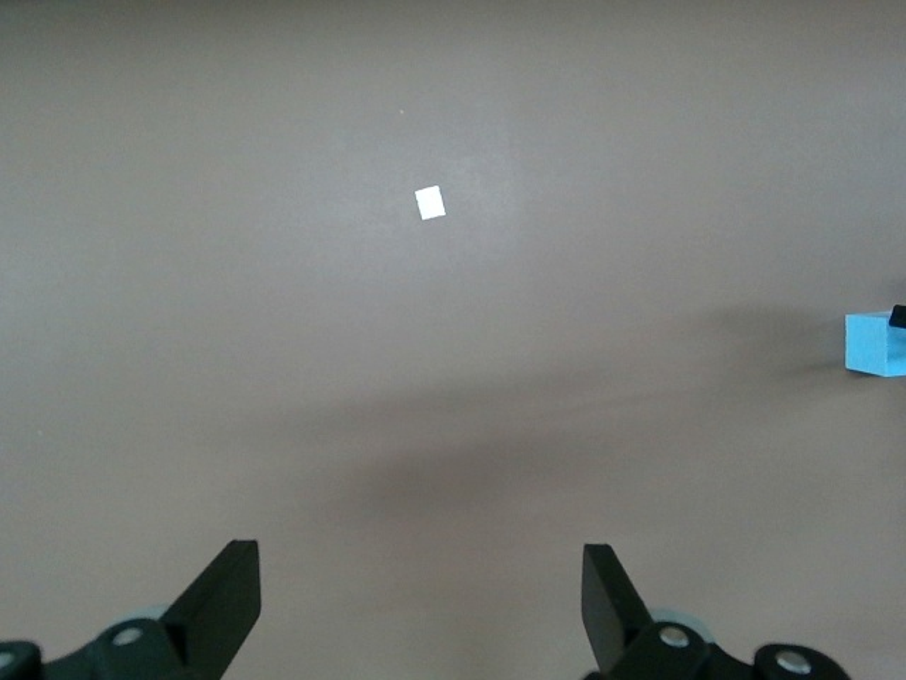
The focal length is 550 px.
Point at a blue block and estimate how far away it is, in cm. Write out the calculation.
Position in the image: (875, 344)
Opposite edges: (874, 313), (874, 374)
Apparent size = 374 − 313 = 61 px
Physical size ≈ 6.2 cm
Depth = focal length × physical size ÷ apparent size = 550 × 6.2 ÷ 61 = 55.9 cm
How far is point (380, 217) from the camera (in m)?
0.547
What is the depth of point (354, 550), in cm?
59.1
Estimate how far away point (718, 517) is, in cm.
59.8
